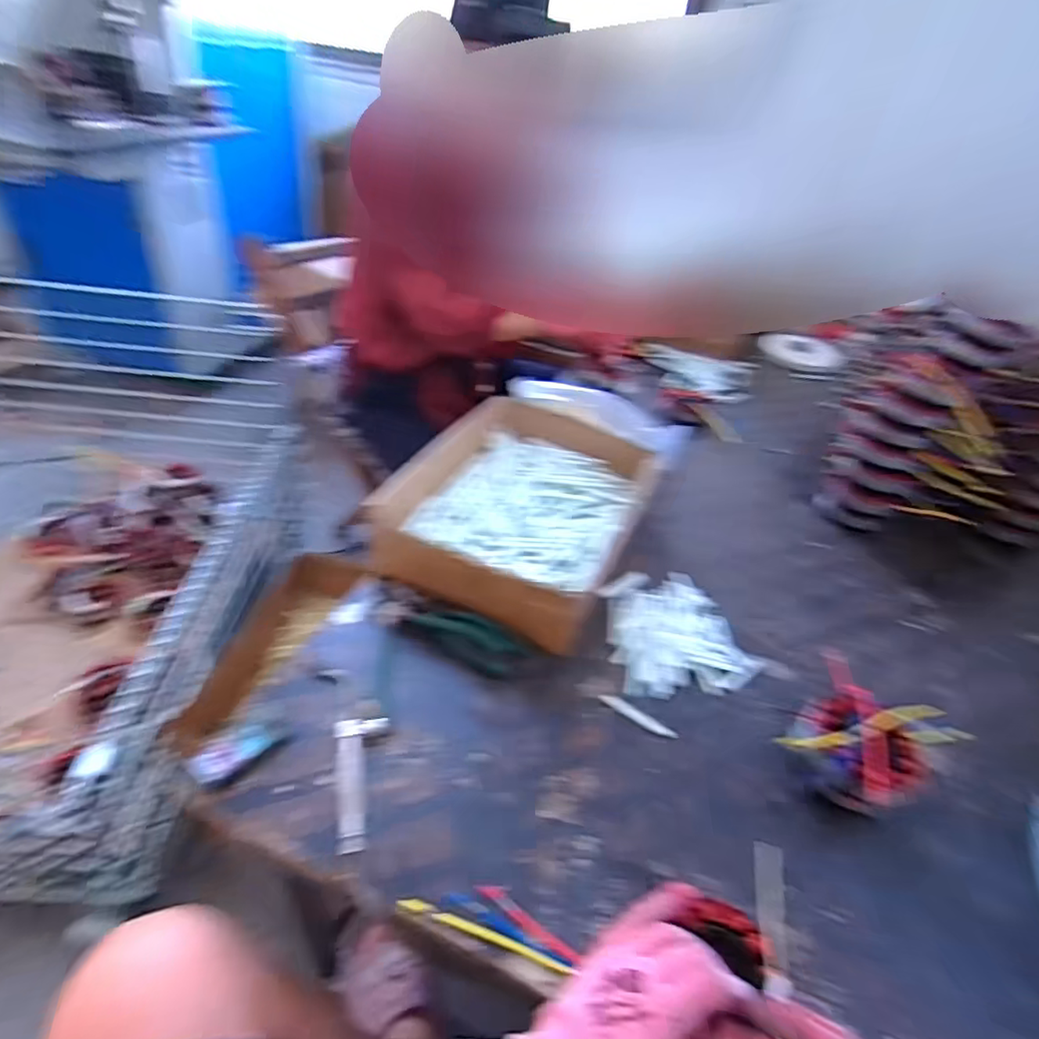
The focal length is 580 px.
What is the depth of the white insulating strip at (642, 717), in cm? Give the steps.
Edge pixels: (601, 694), (673, 739)
Physical size across the line of sight: about 8.0 cm
Apparent size = sqrt((673 - 601)^2 + (739 - 694)^2) = 85 px
Depth = focal length * physical size / apparent size = 580 * 8.0 / 85 = 54.6 cm
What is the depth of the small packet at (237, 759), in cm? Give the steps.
Edge pixels: (195, 782), (266, 725)
Physical size across the line of sight: about 7.3 cm
Apparent size = sqrt((266 - 195)^2 + (782 - 725)^2) = 91 px
Depth = focal length * physical size / apparent size = 580 * 7.3 / 91 = 46.5 cm
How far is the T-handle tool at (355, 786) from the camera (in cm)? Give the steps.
Edge pixels: (361, 718), (359, 853)
Physical size across the line of sight: about 10.7 cm
Apparent size = sqrt((361 - 359)^2 + (853 - 718)^2) = 135 px
Depth = focal length * physical size / apparent size = 580 * 10.7 / 135 = 46.0 cm
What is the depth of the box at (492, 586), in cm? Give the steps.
Edge pixels: (368, 497), (596, 598)
Physical size across the line of sight: about 30.3 cm
Apparent size = sqrt((596 - 368)^2 + (598 - 497)^2) = 249 px
Depth = focal length * physical size / apparent size = 580 * 30.3 / 249 = 70.6 cm
